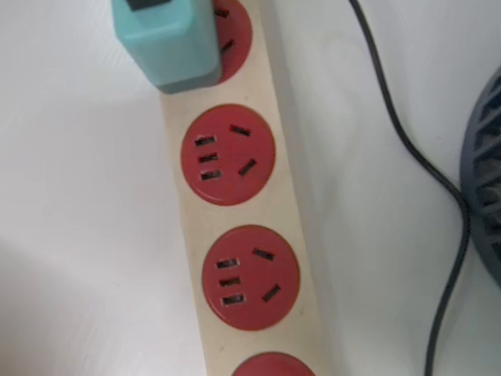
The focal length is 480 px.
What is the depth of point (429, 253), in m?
0.202
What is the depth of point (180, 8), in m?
0.141
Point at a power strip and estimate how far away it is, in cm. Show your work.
Location: (245, 212)
Endpoints: (182, 225), (298, 206)
Apparent span = sqrt((298 - 182)^2 + (225 - 206)^2) = 118 px
True span: about 4.5 cm
Depth = focal length * true span / apparent span = 480 * 4.5 / 118 = 18.3 cm
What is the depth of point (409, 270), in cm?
20.2
